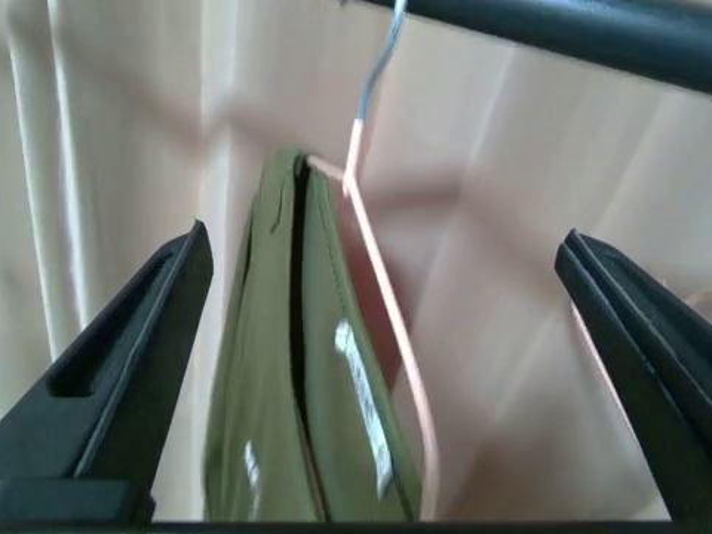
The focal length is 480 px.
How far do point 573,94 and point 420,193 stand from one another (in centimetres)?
11.4

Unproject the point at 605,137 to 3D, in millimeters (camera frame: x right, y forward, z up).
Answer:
(150, 290, 78)

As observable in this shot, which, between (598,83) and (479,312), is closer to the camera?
(598,83)

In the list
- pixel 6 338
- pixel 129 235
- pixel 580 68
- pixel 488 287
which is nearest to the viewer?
pixel 580 68

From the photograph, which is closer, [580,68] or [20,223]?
[580,68]

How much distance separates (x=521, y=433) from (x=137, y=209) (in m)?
0.42

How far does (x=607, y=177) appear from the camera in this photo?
300mm

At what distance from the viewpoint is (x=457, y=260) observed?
14.40 inches

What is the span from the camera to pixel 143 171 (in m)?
0.43

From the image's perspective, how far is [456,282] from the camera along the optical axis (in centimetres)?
37.6

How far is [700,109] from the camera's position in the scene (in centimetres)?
26.7

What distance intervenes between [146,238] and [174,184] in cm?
8.7

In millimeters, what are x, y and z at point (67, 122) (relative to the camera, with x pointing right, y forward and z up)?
(-261, 435, 131)

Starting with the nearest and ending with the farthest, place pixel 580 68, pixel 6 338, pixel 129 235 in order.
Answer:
pixel 580 68 < pixel 129 235 < pixel 6 338

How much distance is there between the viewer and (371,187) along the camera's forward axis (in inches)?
14.05

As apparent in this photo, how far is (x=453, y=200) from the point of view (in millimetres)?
342

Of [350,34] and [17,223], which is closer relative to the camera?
[350,34]

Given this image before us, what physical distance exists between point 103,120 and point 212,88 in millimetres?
127

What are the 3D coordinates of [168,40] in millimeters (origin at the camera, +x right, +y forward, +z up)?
(-135, 347, 163)

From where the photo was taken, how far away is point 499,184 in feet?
1.07

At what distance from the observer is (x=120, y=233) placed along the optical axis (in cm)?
49.6

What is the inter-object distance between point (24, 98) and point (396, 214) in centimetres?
34.6

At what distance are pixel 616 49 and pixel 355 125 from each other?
0.16 metres
